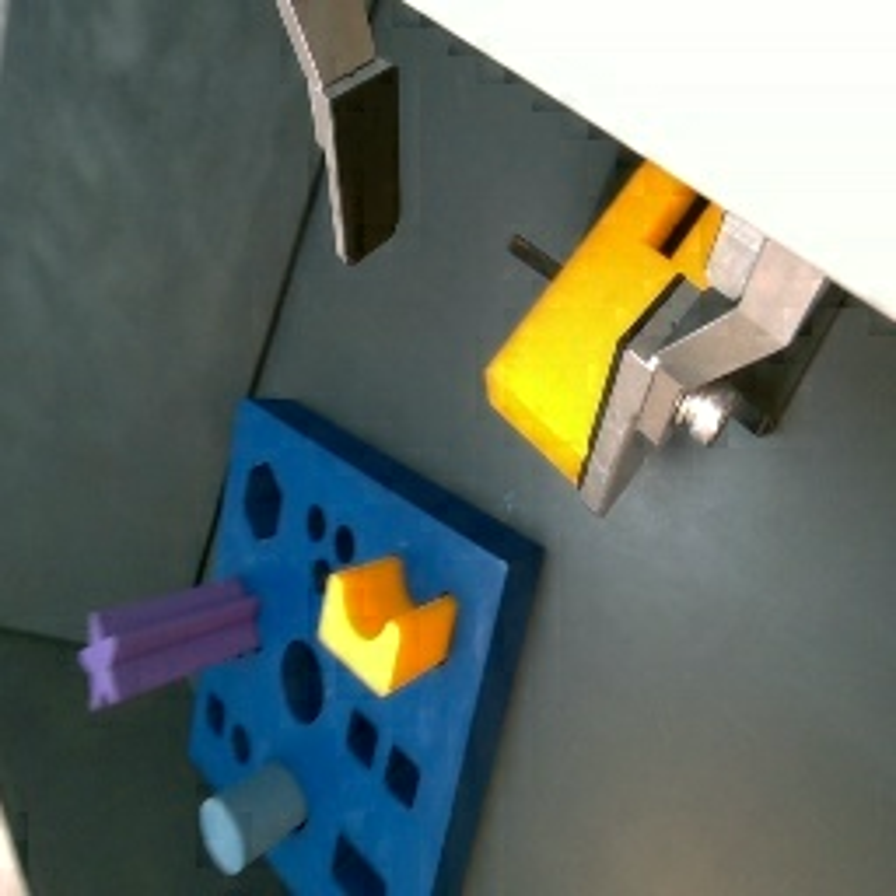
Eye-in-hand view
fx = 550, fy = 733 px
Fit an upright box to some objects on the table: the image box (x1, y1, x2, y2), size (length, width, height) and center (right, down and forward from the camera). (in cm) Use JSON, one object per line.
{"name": "yellow block", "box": [318, 556, 458, 696], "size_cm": [5.1, 3.1, 10.0], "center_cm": [-1.6, 6.8, 31.2]}

